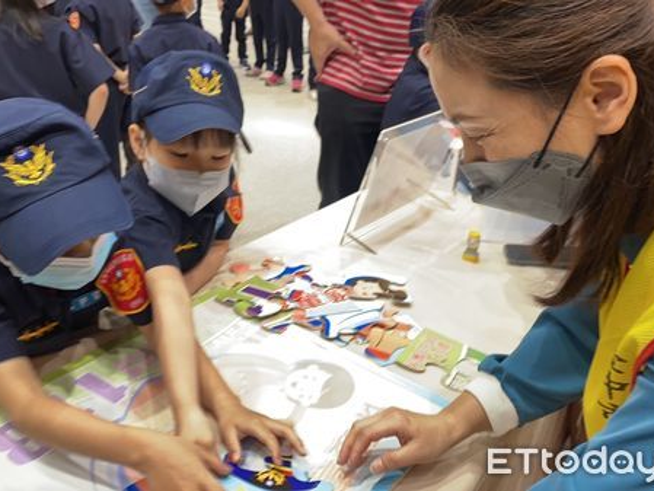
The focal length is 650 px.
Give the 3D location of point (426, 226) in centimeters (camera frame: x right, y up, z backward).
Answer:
(22, 4, -141)

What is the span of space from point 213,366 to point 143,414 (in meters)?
0.12

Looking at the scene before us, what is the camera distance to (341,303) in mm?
1095

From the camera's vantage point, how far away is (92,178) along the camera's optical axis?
2.73 feet

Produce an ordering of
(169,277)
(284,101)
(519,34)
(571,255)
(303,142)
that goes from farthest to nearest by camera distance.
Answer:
1. (284,101)
2. (303,142)
3. (169,277)
4. (571,255)
5. (519,34)

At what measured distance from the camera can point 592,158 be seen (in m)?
0.62

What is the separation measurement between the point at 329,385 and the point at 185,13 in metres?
1.82

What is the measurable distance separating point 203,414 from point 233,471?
9 centimetres

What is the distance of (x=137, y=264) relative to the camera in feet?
3.29

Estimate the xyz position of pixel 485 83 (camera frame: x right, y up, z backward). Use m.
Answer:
(0.15, 0.15, -0.61)

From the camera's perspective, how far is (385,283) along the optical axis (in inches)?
45.7

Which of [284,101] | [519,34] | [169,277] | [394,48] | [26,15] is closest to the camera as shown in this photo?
[519,34]

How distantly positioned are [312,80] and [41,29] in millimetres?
2677

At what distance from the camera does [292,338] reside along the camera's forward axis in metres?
1.02

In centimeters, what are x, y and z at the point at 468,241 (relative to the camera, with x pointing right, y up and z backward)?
(29, 1, -133)

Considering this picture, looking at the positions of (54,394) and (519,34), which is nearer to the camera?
(519,34)

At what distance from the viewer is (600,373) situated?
72 centimetres

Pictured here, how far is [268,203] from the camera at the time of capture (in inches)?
116

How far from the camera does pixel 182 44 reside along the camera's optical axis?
2244 millimetres

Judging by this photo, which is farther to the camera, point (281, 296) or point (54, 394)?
point (281, 296)

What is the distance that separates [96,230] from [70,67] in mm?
1481

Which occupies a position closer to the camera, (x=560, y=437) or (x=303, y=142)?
(x=560, y=437)

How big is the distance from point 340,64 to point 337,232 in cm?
59
